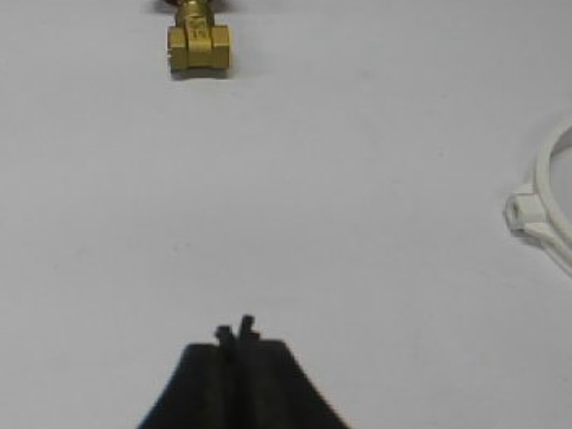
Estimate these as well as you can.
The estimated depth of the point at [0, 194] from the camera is 38.9 centimeters.
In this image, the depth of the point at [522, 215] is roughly 40.5 centimeters.
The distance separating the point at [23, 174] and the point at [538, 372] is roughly 26.4 centimeters.
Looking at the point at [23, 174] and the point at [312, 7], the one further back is the point at [312, 7].
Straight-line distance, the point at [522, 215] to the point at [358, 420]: 13.7 centimeters.
